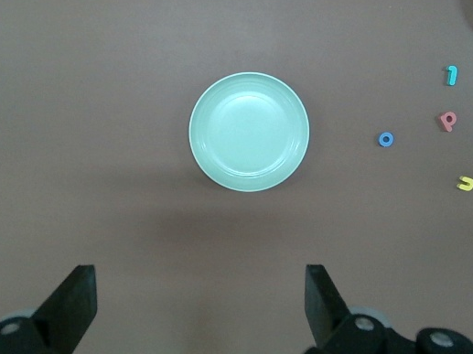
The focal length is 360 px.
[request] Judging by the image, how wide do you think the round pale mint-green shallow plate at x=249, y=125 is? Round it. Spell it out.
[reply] Twenty centimetres
